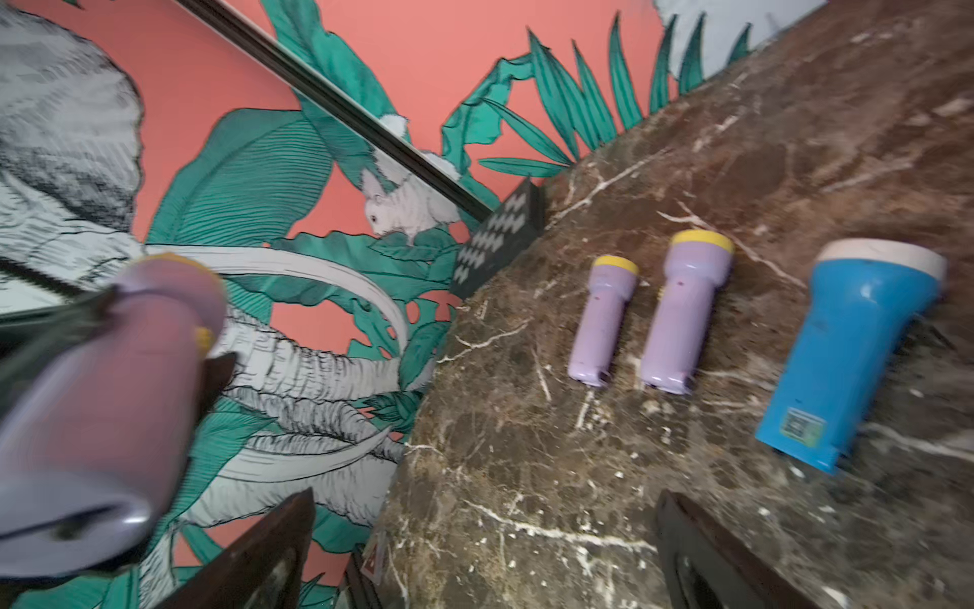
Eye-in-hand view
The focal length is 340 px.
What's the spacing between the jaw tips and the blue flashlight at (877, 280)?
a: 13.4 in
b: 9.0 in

b

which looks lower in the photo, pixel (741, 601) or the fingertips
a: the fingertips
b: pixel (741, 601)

b

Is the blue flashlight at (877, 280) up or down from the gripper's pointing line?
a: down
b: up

b

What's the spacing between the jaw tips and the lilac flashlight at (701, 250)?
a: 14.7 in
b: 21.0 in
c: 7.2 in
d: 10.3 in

d

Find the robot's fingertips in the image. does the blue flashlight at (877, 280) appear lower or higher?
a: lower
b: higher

b

